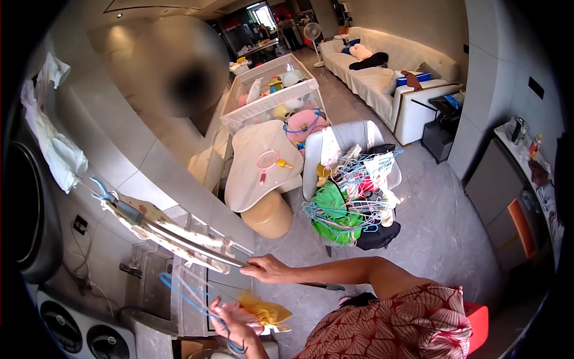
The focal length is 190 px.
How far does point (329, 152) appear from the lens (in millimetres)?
1050

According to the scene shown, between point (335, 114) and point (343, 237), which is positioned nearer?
point (343, 237)

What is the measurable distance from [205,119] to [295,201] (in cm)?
141.9

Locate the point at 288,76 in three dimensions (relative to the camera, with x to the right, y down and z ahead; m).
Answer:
(0.010, -1.413, 2.253)

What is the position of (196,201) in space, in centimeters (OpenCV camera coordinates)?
(-62.2, 14.8, 113.9)

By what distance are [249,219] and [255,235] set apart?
304 millimetres

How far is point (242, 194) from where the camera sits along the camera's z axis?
1457mm

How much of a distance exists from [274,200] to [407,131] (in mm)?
1356

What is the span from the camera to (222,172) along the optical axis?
70.07 inches

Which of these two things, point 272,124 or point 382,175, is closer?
point 382,175

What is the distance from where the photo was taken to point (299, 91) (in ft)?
6.19

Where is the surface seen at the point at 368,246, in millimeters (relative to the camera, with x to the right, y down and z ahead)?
(455, 381, 927)

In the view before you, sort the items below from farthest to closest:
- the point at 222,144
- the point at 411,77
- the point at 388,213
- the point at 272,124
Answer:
1. the point at 222,144
2. the point at 272,124
3. the point at 411,77
4. the point at 388,213

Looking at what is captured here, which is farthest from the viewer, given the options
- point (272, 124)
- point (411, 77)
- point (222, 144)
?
point (222, 144)

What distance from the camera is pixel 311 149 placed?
103.1cm

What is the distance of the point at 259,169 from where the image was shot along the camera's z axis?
1556 millimetres

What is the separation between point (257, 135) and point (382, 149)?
4.477 ft

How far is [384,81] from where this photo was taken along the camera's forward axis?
5.355ft

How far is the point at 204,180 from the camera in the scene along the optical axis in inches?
59.04

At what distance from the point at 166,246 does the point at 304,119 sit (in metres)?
1.46

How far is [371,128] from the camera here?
0.92 m

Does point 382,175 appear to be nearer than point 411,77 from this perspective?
Yes

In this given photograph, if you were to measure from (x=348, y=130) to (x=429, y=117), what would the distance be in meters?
1.13
